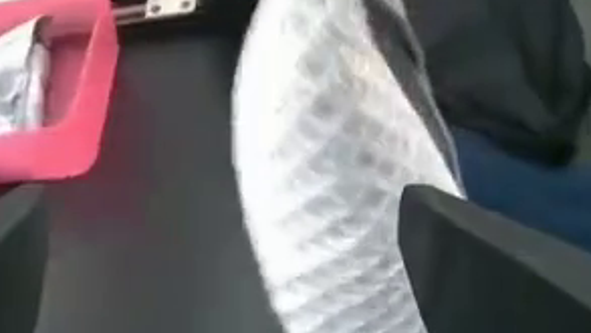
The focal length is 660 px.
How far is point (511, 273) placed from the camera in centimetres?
8.5

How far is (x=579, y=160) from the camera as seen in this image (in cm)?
48.2

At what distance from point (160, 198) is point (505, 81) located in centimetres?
25.8

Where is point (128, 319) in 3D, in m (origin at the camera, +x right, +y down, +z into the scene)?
(-0.113, 0.103, 0.440)

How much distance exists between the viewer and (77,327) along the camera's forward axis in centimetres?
44.0

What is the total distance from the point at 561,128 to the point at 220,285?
23.9 cm

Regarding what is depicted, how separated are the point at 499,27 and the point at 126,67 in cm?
32.0

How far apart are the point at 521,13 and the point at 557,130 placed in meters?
0.117

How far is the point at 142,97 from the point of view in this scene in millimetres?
570

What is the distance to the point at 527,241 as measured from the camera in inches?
3.54

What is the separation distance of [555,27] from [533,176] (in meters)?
0.144

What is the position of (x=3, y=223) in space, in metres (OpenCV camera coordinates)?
(-0.039, 0.008, 0.083)

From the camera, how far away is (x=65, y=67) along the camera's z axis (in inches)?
23.51

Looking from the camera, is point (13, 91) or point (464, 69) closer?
point (464, 69)

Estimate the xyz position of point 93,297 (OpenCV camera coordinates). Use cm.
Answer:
(-14.2, 9.3, 45.3)

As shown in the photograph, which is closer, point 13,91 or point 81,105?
point 81,105

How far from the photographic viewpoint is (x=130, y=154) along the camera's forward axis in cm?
53.0

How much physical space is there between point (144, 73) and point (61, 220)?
164 mm

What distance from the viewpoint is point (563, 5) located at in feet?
1.728

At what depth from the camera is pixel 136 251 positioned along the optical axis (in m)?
0.473
